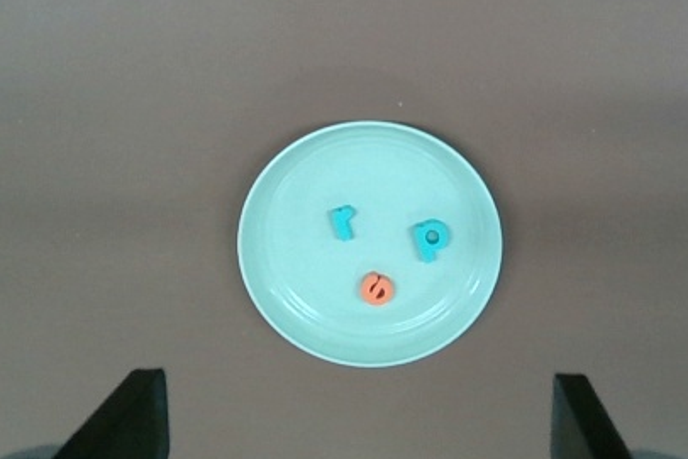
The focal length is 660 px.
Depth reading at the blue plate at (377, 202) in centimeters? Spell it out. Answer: Fifty centimetres.
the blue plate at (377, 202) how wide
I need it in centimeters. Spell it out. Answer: Twenty centimetres.
